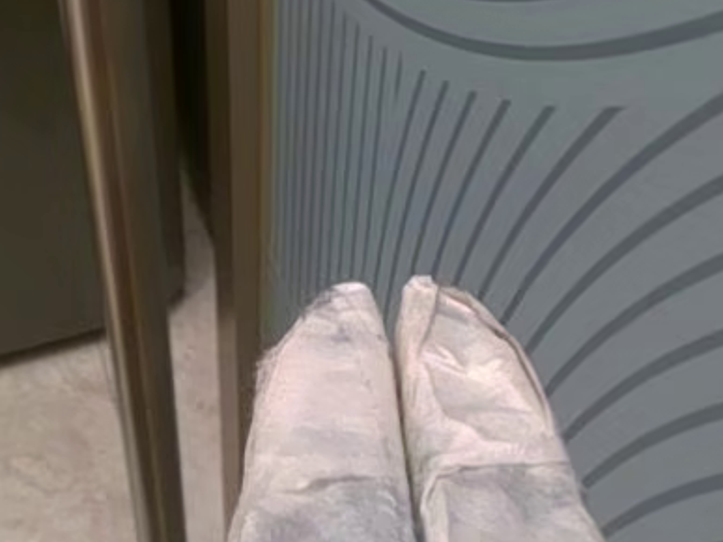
> From where this photo was taken, how far away is the spot at (453,221)? Tell me briefly.
Roughly 0.320 m from the viewpoint.
> closer to camera: the spot at (451,152) or the spot at (585,154)? Tell me briefly.
The spot at (585,154) is closer to the camera.
> The spot at (370,208) vs the spot at (464,146), which is nearer the lens? Tell me briefly.
The spot at (464,146) is the nearer one.
> Assess if the spot at (492,17) is at a larger distance from the camera than the spot at (378,213). True or false?
False
> What is the Euclidean distance between the spot at (378,213) and the spot at (370,208)? Tell me briefly.
Roughly 0.007 m.
